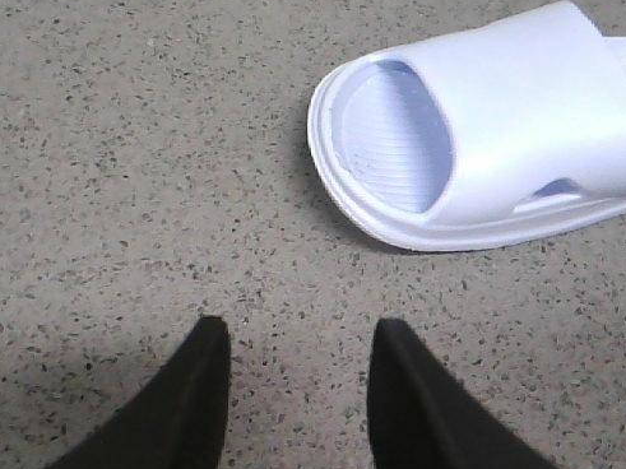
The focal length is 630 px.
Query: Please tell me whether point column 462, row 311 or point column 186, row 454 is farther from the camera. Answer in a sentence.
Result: Of point column 462, row 311 and point column 186, row 454, the one farther from the camera is point column 462, row 311.
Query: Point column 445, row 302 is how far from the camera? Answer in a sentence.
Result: From the viewpoint of this photo, point column 445, row 302 is 252mm away.
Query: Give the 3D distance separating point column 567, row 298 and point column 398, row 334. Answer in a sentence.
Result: Point column 567, row 298 and point column 398, row 334 sit about 180mm from each other.
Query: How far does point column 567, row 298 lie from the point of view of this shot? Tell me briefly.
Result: The depth of point column 567, row 298 is 266mm.
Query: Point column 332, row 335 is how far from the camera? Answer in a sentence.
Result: Seen from the camera, point column 332, row 335 lies at a depth of 235mm.
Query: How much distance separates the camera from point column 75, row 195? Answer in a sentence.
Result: In this image, the depth of point column 75, row 195 is roughly 236mm.
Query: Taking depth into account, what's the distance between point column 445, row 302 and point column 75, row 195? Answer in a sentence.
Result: The direct distance between point column 445, row 302 and point column 75, row 195 works out to 148mm.
